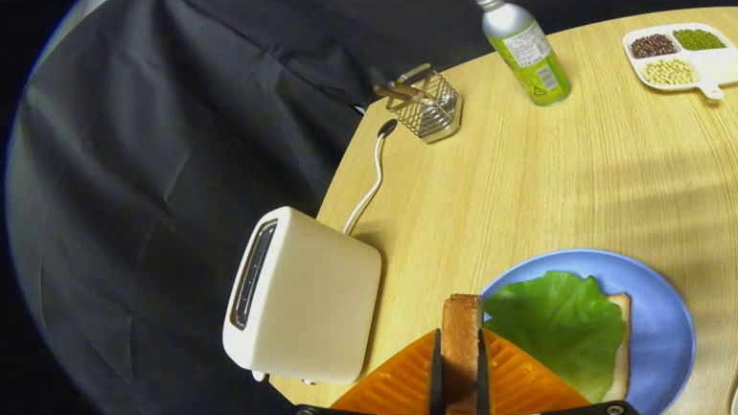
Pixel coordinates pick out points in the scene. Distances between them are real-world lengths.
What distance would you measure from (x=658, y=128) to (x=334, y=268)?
1.330 feet

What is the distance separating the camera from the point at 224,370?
0.74 metres

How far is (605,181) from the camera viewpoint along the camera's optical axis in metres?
0.24

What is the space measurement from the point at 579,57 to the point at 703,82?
218mm

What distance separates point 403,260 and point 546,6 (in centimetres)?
61.1

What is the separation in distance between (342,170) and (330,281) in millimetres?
406

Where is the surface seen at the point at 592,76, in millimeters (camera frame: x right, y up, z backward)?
(286, 212, -310)

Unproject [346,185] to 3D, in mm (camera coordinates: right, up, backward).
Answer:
(-48, 51, -650)

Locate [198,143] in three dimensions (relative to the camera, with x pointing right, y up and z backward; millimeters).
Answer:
(-549, 217, -864)

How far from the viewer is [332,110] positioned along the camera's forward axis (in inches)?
40.98

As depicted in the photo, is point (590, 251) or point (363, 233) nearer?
point (590, 251)

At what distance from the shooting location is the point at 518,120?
0.38 meters

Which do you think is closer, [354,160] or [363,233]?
[363,233]

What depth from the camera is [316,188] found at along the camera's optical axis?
1113 millimetres

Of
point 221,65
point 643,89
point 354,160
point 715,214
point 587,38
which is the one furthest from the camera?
point 221,65

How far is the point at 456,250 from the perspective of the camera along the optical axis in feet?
1.15

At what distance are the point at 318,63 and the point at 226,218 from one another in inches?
24.52

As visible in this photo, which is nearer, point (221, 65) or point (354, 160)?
point (354, 160)

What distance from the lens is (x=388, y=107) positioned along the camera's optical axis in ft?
1.50

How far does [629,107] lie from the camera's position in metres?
0.25

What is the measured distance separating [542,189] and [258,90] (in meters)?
0.96

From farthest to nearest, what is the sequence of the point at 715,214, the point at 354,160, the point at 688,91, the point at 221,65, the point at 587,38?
the point at 221,65 → the point at 354,160 → the point at 587,38 → the point at 688,91 → the point at 715,214

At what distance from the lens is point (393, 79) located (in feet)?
3.12
